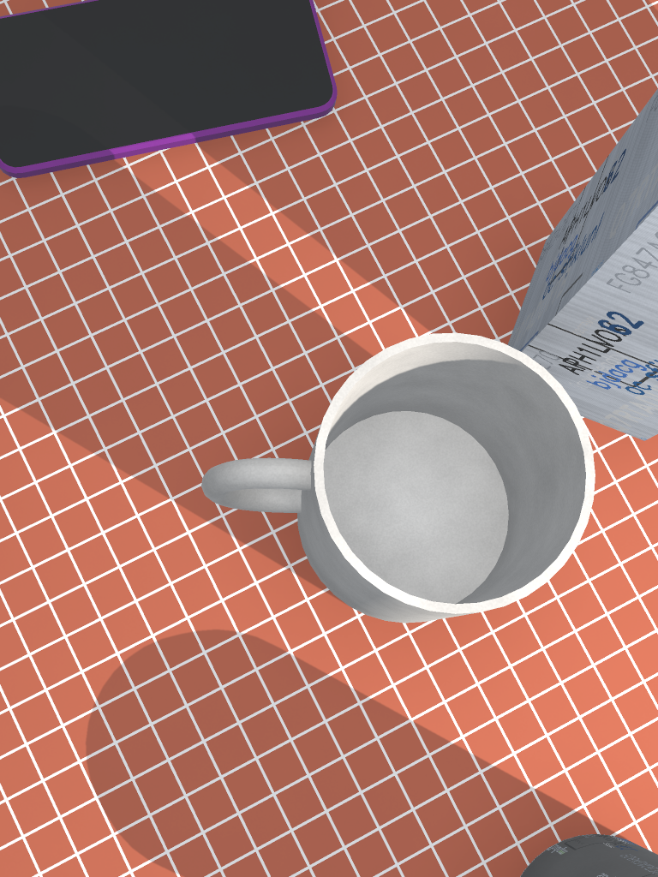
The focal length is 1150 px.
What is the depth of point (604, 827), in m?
0.455
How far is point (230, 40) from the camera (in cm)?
49.6
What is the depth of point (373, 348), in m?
0.484
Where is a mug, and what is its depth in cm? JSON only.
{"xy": [433, 480], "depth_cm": 47.2}
